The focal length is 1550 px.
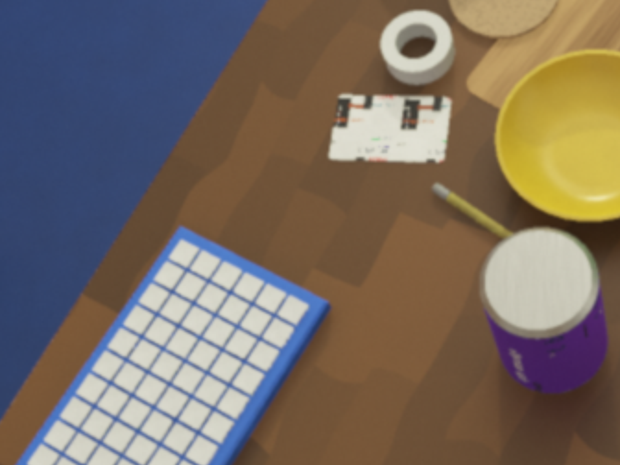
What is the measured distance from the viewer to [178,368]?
3.555ft

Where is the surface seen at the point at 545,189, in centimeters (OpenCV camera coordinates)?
(16.5, -3.0, 108.4)

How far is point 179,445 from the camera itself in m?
1.058

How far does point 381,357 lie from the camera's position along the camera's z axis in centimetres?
107.0

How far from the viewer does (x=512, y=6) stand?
1161 millimetres

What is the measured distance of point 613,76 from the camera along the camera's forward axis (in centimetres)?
110.2

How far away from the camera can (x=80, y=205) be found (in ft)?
7.308

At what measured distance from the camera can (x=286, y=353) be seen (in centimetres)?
107.2

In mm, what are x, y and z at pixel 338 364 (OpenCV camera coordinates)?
(20, 91, 1075)

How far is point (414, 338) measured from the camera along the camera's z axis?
107.0cm

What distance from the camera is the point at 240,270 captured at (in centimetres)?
110.4

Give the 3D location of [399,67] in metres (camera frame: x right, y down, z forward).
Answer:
(0.066, -0.122, 1.143)
